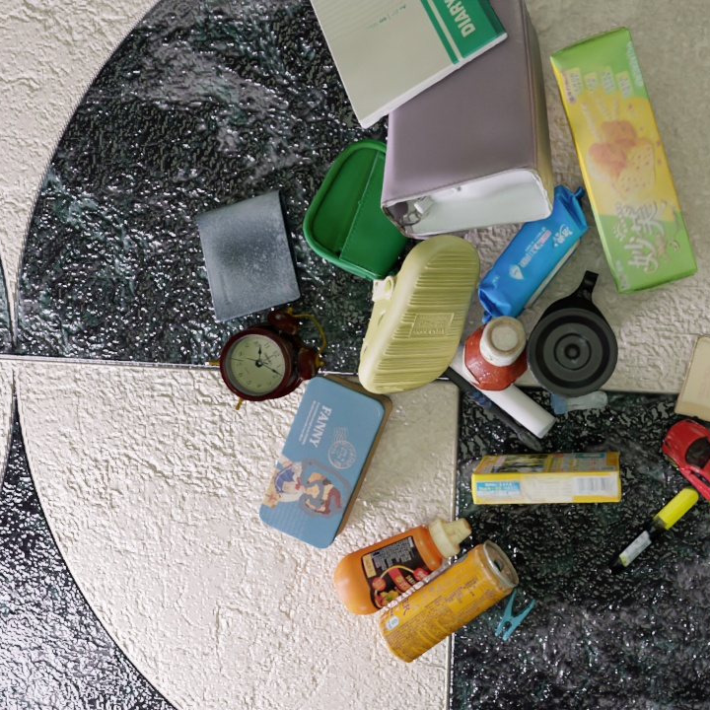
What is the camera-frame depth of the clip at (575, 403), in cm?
90.6
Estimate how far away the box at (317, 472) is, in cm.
93.2
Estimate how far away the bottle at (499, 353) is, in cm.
79.9
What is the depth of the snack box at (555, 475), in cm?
88.6
